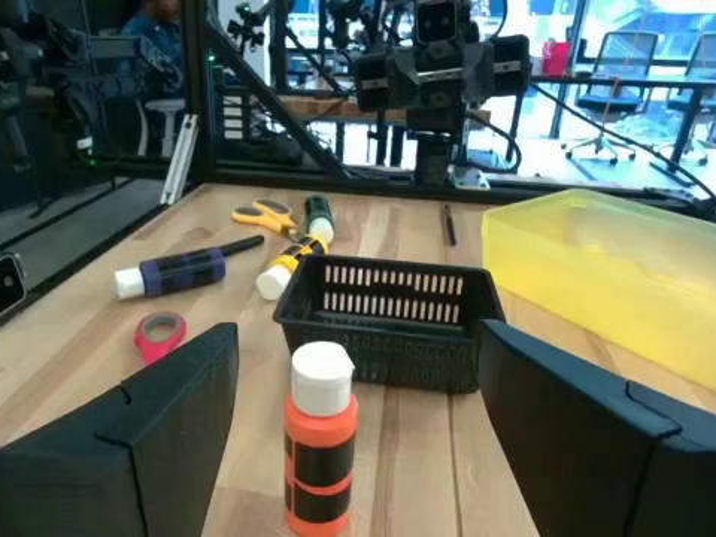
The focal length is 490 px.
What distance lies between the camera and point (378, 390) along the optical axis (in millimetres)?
343

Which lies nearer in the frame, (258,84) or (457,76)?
(457,76)

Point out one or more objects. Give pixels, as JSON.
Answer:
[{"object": "white cap", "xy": [322, 379]}]

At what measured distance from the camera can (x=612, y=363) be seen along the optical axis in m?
0.392

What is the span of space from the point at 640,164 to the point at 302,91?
3.635m

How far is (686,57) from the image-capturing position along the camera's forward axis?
4483 millimetres

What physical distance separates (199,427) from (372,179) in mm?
689

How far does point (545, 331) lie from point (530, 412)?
36.2 centimetres

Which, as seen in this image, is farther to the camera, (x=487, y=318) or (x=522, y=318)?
(x=522, y=318)

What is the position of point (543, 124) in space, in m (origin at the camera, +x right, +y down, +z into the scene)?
(1.891, -1.474, 5.112)

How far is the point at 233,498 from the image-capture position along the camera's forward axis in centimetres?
25.5

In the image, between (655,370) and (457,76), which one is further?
(457,76)

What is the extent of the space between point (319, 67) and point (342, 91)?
7.64 inches

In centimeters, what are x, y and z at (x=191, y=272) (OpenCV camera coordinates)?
(-15.5, 0.3, 44.1)

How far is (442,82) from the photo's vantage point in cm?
56.2

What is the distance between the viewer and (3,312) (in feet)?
1.222

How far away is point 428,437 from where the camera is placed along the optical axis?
30.6 cm

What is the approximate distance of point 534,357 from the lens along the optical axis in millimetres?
91
